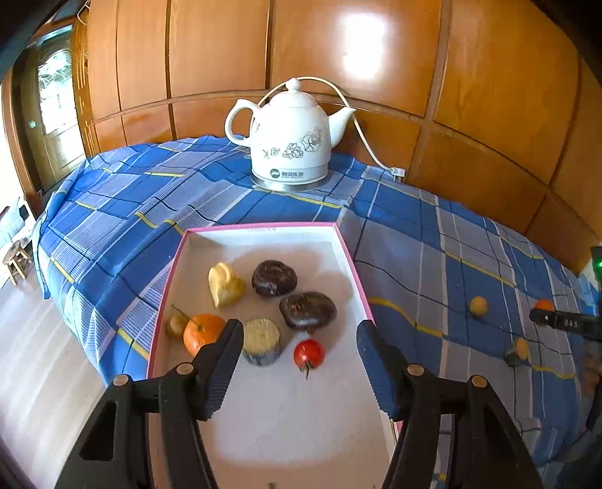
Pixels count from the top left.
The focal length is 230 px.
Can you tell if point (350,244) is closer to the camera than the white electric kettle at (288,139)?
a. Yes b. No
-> a
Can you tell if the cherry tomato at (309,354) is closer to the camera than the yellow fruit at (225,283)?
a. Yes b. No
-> a
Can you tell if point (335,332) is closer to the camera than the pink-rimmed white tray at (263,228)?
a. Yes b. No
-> a
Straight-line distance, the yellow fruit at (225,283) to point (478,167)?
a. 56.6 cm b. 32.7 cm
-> a
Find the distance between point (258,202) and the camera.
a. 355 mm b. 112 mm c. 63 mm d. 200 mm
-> a
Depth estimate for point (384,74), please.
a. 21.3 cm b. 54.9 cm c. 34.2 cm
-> c
